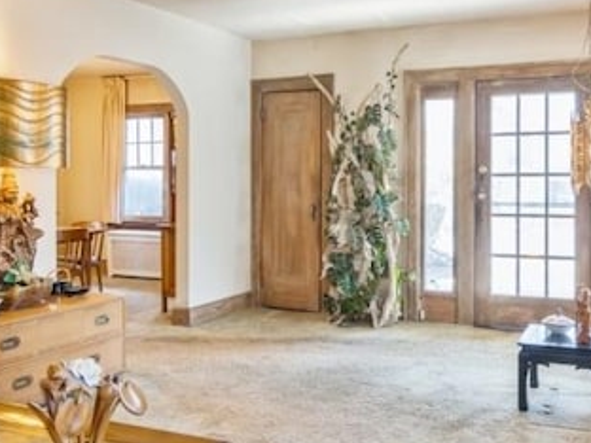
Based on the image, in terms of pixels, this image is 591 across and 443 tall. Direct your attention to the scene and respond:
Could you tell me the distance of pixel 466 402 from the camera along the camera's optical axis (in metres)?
3.64

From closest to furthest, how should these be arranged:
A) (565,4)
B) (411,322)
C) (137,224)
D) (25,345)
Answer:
(25,345) < (565,4) < (411,322) < (137,224)

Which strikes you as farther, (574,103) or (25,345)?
(574,103)

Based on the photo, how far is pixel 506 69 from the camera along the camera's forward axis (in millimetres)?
5044

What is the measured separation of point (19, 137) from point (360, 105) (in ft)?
9.82

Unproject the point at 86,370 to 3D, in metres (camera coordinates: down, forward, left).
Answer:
(0.43, 2.05, 0.60)

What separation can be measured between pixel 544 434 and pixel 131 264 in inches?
245

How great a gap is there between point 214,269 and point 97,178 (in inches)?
132

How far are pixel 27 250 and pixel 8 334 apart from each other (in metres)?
0.72

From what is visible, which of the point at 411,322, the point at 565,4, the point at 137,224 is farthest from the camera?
the point at 137,224

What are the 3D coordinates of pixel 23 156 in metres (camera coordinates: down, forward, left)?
(-0.36, 3.62, 1.42)

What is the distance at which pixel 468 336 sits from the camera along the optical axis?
507 cm

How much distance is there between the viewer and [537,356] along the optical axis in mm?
3327

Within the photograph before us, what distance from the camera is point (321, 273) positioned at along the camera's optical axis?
19.8 feet

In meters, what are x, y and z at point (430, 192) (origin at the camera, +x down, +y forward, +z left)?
(-0.26, 5.54, -1.19)

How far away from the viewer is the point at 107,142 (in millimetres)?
8363

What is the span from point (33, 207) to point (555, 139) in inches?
149

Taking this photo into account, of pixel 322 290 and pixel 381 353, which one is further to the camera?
pixel 322 290

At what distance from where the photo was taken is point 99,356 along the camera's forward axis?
13.3ft

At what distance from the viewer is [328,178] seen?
5964mm

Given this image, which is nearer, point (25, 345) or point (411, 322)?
point (25, 345)

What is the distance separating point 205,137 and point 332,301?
182 cm

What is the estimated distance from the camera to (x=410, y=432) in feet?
10.7
